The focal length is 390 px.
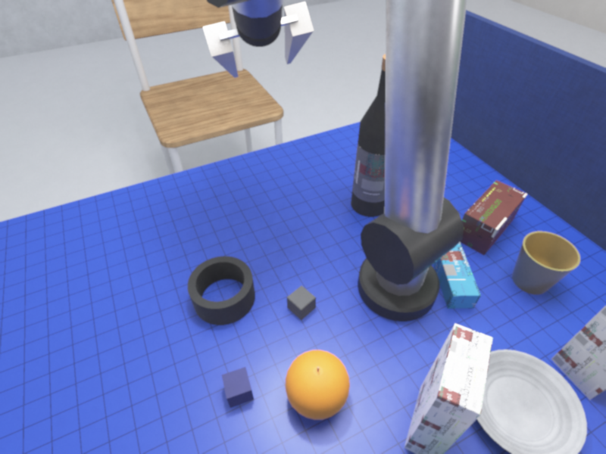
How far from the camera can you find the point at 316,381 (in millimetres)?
466

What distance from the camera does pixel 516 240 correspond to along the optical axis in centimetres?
72.4

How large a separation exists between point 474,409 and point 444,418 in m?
0.04

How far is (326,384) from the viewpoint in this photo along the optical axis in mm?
465

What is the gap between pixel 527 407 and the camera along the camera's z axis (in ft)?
1.68

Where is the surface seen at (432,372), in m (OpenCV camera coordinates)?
(0.155, 0.175, 0.463)

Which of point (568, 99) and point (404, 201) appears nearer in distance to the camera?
point (404, 201)

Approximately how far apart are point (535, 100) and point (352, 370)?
0.70 metres

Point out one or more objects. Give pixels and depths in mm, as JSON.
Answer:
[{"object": "cup", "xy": [548, 255], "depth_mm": 646}, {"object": "block", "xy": [237, 387], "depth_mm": 505}, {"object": "box", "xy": [491, 216], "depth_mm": 672}]

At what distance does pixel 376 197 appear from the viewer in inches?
28.87

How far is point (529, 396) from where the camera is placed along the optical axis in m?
0.52

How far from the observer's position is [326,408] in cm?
46.4

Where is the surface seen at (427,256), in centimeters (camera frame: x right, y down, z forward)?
(16.4, 4.0, 50.9)

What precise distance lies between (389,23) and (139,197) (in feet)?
2.06

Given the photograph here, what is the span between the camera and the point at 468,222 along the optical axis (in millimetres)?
683

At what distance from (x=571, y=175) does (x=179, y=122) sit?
1128 millimetres

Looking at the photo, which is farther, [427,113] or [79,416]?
[79,416]
